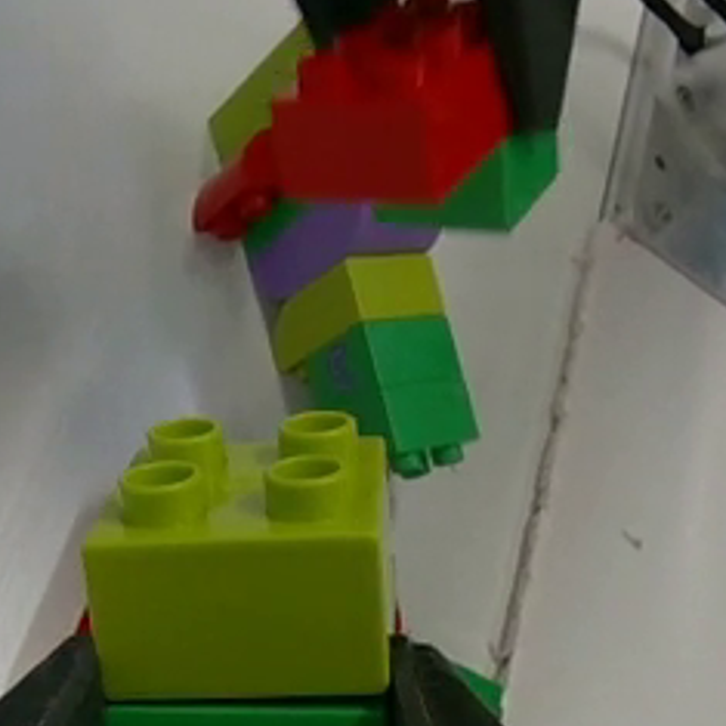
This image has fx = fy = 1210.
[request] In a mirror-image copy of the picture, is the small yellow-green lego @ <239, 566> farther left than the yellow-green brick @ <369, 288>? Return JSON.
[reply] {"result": "no"}
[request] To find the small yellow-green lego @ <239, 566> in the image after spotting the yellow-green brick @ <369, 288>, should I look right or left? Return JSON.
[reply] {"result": "left"}
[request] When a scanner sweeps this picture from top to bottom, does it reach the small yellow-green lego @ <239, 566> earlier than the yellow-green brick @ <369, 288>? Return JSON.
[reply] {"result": "no"}
